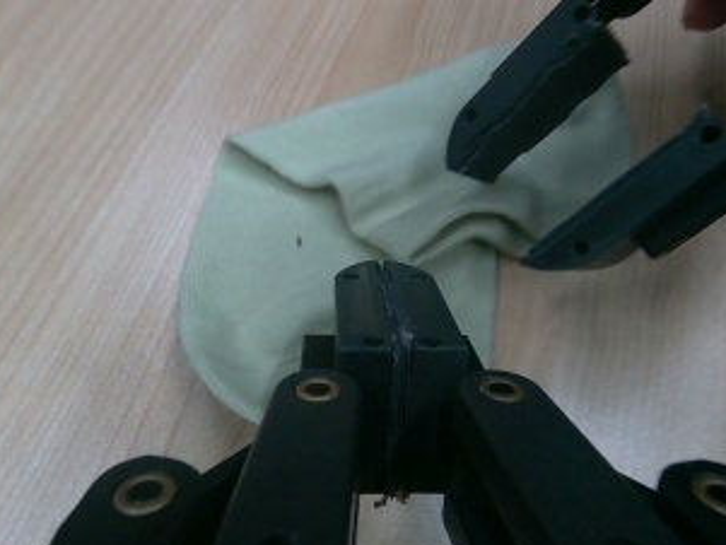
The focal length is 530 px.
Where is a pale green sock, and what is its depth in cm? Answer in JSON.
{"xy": [350, 206], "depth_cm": 14.0}
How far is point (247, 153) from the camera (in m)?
0.153
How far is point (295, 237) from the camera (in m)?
0.136
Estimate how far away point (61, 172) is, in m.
0.153
